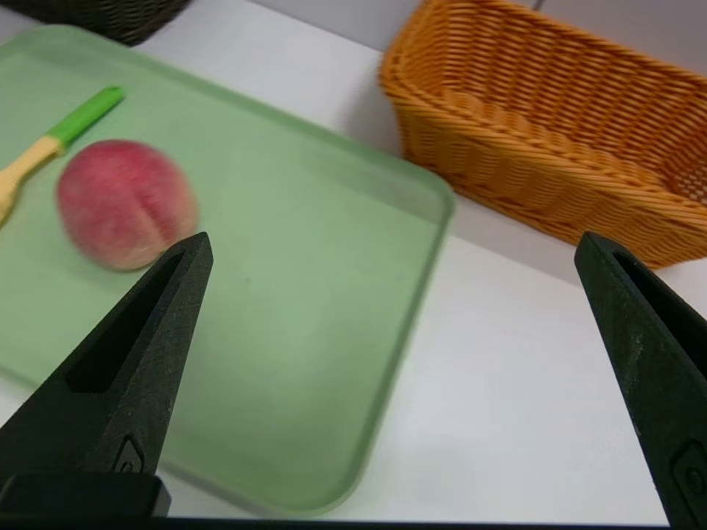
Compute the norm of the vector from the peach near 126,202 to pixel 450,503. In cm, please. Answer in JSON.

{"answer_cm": 23.0}

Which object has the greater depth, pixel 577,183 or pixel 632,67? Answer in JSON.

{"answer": "pixel 632,67"}

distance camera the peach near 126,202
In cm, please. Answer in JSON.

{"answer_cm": 24.5}

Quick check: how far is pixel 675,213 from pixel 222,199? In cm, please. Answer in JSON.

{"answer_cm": 29.5}

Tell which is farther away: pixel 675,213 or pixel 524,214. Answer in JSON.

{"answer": "pixel 524,214"}

